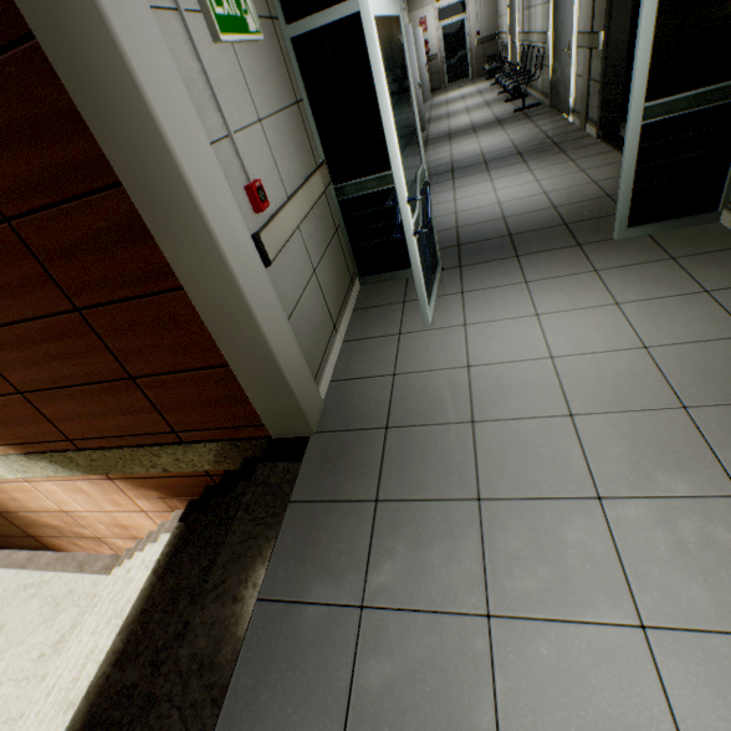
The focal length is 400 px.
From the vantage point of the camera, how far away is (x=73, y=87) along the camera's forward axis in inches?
57.0

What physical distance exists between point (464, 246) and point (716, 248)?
195 centimetres

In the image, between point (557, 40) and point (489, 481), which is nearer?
point (489, 481)

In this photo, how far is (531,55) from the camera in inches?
361

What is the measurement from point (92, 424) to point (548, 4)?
10056mm

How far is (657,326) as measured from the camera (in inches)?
98.2

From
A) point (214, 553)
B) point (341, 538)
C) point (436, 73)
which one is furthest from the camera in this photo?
point (436, 73)

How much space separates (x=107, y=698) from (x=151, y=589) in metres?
0.69

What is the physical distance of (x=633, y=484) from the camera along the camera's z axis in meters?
1.76

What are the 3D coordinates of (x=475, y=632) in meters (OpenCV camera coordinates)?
(0.41, 0.99, 1.47)

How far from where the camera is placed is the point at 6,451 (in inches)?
129

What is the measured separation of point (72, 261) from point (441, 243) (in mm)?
3394

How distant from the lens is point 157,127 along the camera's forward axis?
1.49 m

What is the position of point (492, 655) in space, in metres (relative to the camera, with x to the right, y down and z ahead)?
(0.45, 1.03, 1.40)

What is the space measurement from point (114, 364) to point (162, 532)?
1932 millimetres

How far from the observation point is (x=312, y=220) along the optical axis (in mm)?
3009

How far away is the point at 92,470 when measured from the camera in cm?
320

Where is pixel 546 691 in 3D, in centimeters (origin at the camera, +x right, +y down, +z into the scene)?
(59, 106, 129)

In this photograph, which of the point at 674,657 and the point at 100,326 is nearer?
the point at 674,657

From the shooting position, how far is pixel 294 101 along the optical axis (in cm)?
292

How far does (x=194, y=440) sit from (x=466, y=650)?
2133 millimetres

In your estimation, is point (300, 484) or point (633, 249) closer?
point (300, 484)

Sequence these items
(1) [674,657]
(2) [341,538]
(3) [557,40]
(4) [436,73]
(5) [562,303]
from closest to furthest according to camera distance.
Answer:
1. (1) [674,657]
2. (2) [341,538]
3. (5) [562,303]
4. (3) [557,40]
5. (4) [436,73]
